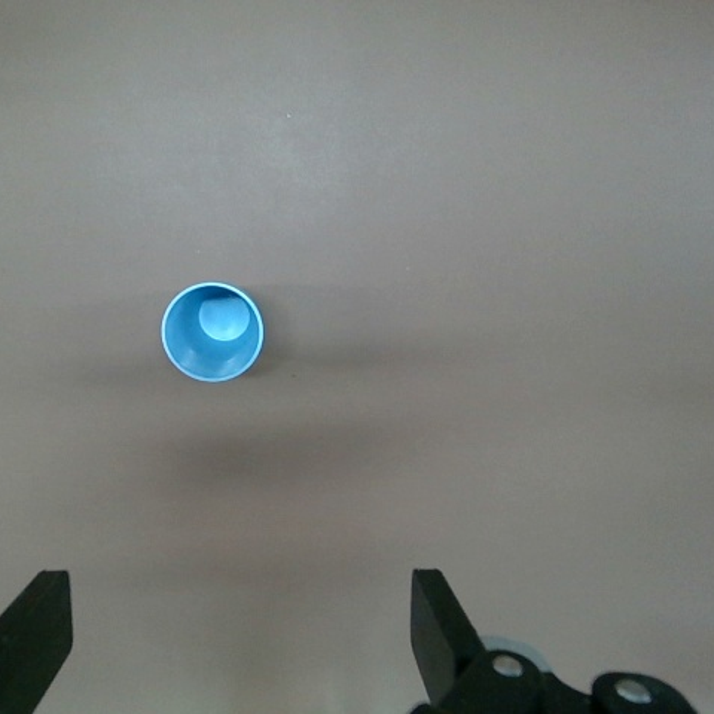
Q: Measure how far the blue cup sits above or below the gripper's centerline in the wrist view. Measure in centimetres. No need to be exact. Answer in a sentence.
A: Nudge it 6 cm up.
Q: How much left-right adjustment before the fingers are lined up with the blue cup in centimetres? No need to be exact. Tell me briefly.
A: Approximately 5 cm to the left.
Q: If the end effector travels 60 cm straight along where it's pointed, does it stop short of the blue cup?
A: Nope.
